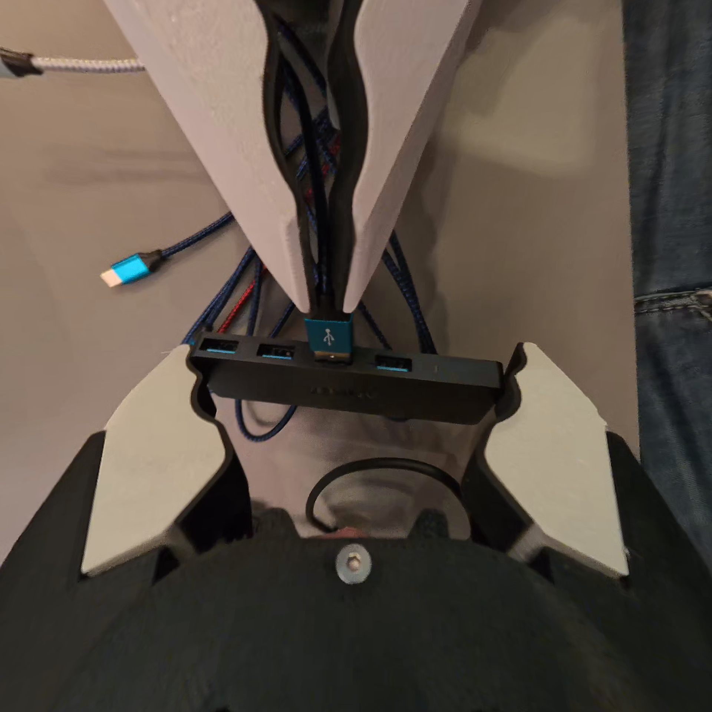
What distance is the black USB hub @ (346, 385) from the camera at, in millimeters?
I'd estimate 106 mm.
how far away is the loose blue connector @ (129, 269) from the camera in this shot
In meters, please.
The camera is 0.143 m from the loose blue connector @ (129, 269).
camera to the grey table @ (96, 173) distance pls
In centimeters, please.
Roughly 14.0 cm.
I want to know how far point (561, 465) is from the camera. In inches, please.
Around 2.7 in.
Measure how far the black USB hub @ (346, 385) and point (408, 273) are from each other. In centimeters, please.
Around 7.3 cm.
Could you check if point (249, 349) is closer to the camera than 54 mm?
no
